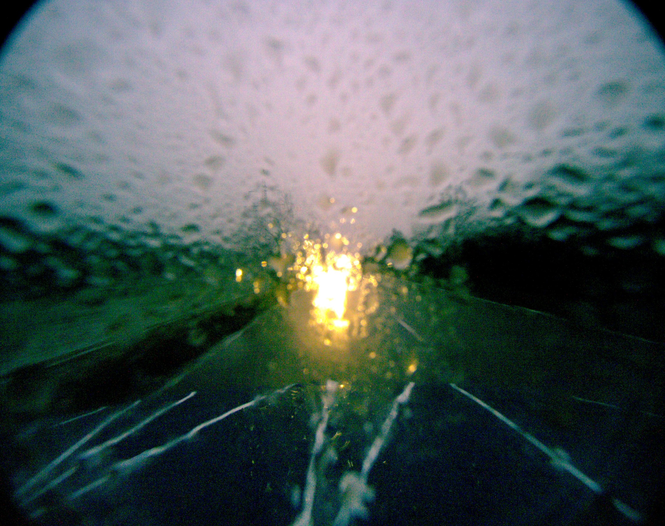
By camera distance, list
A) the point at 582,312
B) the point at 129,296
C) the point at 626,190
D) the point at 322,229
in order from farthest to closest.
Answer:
the point at 322,229 > the point at 129,296 > the point at 626,190 > the point at 582,312

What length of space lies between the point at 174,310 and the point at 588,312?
29781 mm

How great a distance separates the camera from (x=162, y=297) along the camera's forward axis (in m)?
37.9

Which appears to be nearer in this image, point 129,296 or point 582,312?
point 582,312

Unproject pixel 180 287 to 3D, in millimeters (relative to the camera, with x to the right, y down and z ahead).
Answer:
(-36148, 5205, 55116)

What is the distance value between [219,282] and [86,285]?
2597 centimetres

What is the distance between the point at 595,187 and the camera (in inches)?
433

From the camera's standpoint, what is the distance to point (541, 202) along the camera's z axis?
12.2 m

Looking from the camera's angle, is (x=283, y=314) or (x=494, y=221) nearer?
(x=283, y=314)

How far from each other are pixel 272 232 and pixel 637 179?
2528cm

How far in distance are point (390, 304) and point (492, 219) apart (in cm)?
1211

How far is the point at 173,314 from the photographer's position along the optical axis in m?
21.8

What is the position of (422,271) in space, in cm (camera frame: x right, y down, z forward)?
(1058, 66, 2794)

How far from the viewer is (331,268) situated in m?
25.2

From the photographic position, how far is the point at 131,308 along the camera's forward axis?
87.0ft

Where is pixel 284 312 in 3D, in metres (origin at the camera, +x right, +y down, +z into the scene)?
(-1.77, 1.66, 8.34)

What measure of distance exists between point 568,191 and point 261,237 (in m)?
21.5

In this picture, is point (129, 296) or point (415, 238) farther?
point (129, 296)

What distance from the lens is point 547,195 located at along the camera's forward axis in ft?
39.1

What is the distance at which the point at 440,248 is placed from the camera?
30258 mm

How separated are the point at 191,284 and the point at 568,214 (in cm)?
7258

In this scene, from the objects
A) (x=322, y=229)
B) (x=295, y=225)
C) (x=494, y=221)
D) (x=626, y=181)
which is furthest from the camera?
(x=322, y=229)

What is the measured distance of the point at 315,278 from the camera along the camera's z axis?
25.8 meters
